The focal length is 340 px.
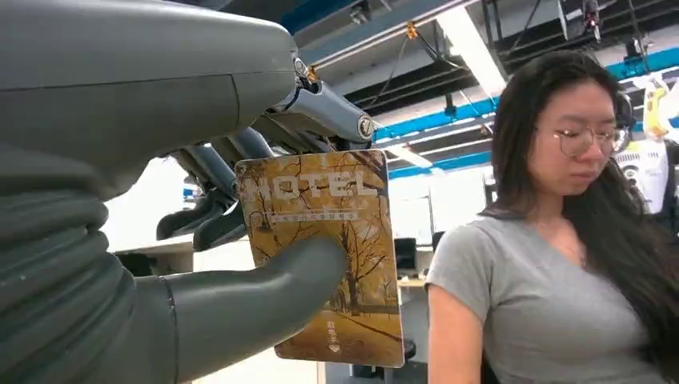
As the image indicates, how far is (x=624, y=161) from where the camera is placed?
1457 millimetres

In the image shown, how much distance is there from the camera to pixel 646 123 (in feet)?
4.850

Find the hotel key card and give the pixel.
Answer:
(367, 276)
